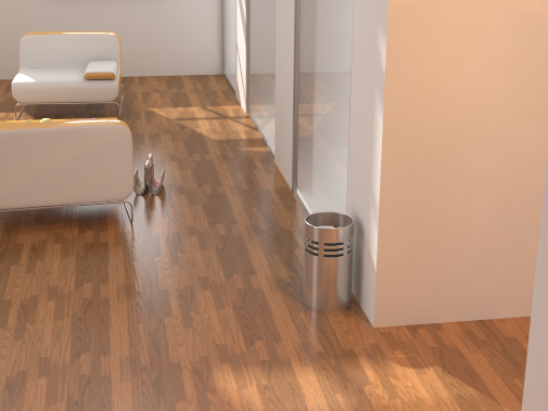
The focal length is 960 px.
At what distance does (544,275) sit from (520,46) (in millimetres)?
1856

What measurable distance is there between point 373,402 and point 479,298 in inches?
39.1

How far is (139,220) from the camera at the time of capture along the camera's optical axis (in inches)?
240

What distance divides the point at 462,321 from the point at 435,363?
0.48 meters

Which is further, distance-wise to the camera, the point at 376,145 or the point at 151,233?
the point at 151,233

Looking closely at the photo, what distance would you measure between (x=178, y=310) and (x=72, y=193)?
4.48 ft

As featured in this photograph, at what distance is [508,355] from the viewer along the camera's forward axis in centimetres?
444

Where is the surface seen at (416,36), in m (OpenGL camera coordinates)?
(0.63, 0.75, -4.25)

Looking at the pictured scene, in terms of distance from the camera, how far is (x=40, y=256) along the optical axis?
5.53m

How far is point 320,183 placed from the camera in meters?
5.84

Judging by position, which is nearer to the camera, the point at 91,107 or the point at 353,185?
the point at 353,185

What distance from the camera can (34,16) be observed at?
993 cm

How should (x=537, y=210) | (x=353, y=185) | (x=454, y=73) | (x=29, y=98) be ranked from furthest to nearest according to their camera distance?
(x=29, y=98) → (x=353, y=185) → (x=537, y=210) → (x=454, y=73)

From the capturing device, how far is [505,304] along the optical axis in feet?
15.7

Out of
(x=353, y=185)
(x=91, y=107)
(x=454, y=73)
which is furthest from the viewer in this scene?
(x=91, y=107)

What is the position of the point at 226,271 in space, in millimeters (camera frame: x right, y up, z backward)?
(-264, -365, -5336)

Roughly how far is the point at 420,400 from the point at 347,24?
200cm

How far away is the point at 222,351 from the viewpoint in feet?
14.6

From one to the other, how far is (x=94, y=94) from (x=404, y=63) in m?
4.67

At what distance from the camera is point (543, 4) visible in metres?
4.30

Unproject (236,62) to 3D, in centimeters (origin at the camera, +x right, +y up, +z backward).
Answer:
(-37, 139, -931)

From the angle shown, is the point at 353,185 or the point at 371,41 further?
the point at 353,185

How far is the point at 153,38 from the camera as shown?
10.2 metres
